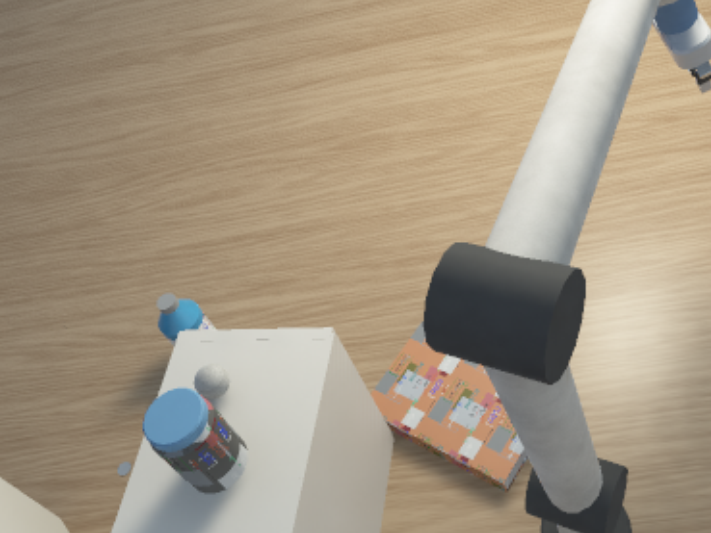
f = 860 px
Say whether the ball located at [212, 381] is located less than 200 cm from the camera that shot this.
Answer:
yes
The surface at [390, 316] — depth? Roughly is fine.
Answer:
136 cm.
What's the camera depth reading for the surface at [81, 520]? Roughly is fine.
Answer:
Somewhere near 130 cm.
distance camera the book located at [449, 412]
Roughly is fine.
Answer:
Its depth is about 119 cm.
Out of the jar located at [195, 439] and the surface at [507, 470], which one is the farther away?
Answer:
The surface at [507, 470] is deeper.
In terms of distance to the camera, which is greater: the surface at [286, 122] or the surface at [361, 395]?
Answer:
The surface at [286, 122] is deeper.
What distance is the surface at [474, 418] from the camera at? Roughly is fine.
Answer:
Somewhere near 118 cm.
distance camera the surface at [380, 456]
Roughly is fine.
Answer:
Maybe 117 cm.
